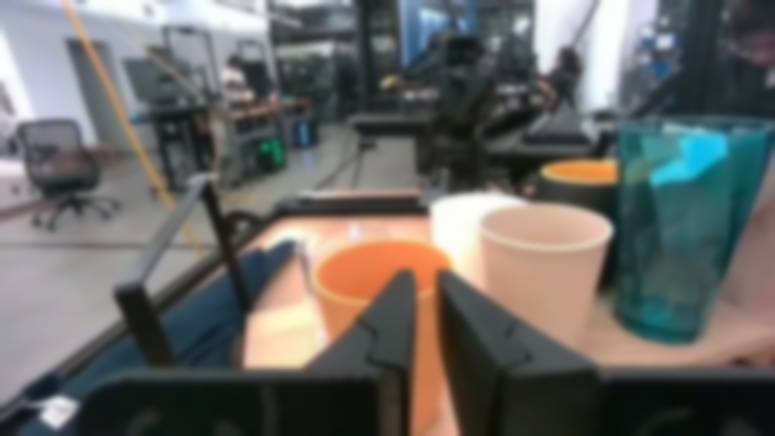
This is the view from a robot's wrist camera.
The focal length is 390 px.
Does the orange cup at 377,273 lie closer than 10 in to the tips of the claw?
yep
